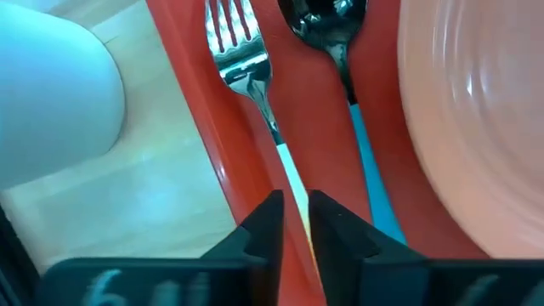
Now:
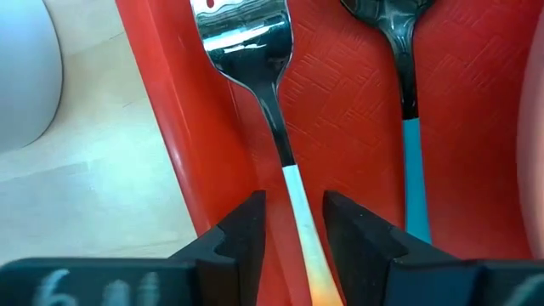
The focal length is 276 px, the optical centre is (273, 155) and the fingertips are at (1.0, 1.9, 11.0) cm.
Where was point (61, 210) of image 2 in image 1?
[126, 198]
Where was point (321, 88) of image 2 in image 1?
[294, 96]
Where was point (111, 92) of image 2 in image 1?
[160, 111]
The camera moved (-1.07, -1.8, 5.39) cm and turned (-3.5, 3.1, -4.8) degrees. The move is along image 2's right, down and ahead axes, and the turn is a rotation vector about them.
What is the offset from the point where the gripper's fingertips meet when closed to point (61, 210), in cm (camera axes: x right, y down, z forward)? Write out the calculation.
Match in image 1: (126, 198)
Lens distortion: small
Corrected for the turn = (126, 198) rotated by (3.5, -3.1, 4.8) degrees = (105, 169)
Disparity in x = 105 - 61 = 44 px
Pixels from centre = 105 - 273 = -168 px
Depth = (focal length · move right - pixels from centre · move ahead) / disparity = (276 · (-1.07) - (-168) · 5.39) / 44 = (-295.32 - (-905.52)) / 44 = 610.2 / 44 = 13.9 cm
Right of the camera = (x - centre x) · depth / focal length = (61 - 273) · 13.9 / 276 = -10.7 cm
Down from the camera = (y - centre y) · depth / focal length = (210 - 155) · 13.9 / 276 = 2.8 cm
From the fingertips = (right, down, depth) - fingertips = (-10.7, 2.8, 13.9) - (1.0, 1.9, 11.0) = (-11.7, 0.9, 2.9) cm
Between the fingers? no
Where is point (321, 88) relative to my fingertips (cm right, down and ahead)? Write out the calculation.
Match in image 1: (294, 96)
Lens distortion: small
Corrected for the turn = (294, 96) rotated by (3.5, -3.1, 4.8) degrees = (285, 80)
Disparity in x = 285 - 321 = -36 px
Pixels from centre = 285 - 273 = 12 px
Depth = (focal length · move right - pixels from centre · move ahead) / disparity = (276 · (-1.07) - 12 · 5.39) / (-36) = (-295.32 - 64.68) / (-36) = -360 / (-36) = 10.0 cm
Right of the camera = (x - centre x) · depth / focal length = (321 - 273) · 10.0 / 276 = 1.7 cm
Down from the camera = (y - centre y) · depth / focal length = (88 - 155) · 10.0 / 276 = -2.4 cm
From the fingertips = (right, down, depth) - fingertips = (1.7, -2.4, 10.0) - (1.0, 1.9, 11.0) = (0.7, -4.3, -1.0) cm
Between the fingers? no
